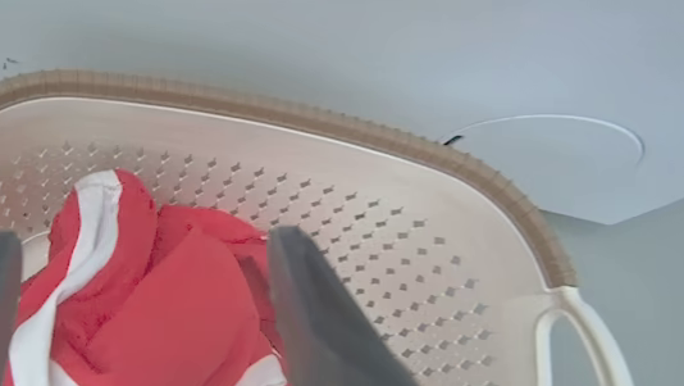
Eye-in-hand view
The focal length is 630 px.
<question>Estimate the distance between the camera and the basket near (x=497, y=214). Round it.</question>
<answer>It's about 33 centimeters away.</answer>
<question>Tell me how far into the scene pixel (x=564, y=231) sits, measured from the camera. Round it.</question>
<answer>It's roughly 53 centimeters from the lens.</answer>
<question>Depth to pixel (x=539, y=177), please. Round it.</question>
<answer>44 centimeters, roughly.</answer>
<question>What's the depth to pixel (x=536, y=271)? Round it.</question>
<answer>About 33 centimeters from the camera.</answer>
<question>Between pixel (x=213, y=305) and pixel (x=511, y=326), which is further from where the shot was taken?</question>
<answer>Pixel (x=511, y=326) is farther.</answer>
